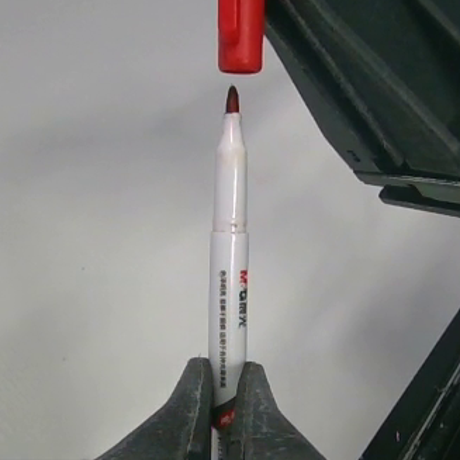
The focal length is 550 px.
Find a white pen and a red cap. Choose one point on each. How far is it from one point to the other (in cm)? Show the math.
White pen: pixel (230, 252), depth ≈ 13.7 cm
Red cap: pixel (241, 20), depth ≈ 12.7 cm
Difference across the image ≈ 5.3 cm
Depth difference = 13.7 - 12.7 = 1.0 cm
Total distance = √(difference across the image² + depth difference²) = √(5.3² + 1.0²) = 5.4 cm
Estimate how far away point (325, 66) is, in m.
0.142
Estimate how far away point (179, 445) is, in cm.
9.0
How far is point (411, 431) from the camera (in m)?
0.403
